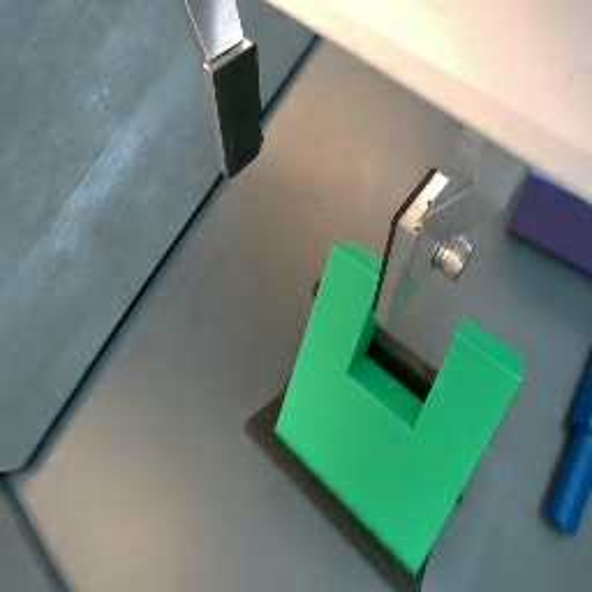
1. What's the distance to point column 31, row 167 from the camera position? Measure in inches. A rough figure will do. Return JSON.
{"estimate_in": 11}
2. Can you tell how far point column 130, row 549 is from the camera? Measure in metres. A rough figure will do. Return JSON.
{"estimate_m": 0.26}
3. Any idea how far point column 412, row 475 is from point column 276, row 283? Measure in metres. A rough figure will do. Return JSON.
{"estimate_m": 0.16}
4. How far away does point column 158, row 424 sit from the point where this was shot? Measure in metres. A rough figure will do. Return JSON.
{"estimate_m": 0.28}
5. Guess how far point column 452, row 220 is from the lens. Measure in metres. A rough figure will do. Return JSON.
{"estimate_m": 0.10}
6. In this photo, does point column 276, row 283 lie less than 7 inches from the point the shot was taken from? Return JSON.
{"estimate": false}
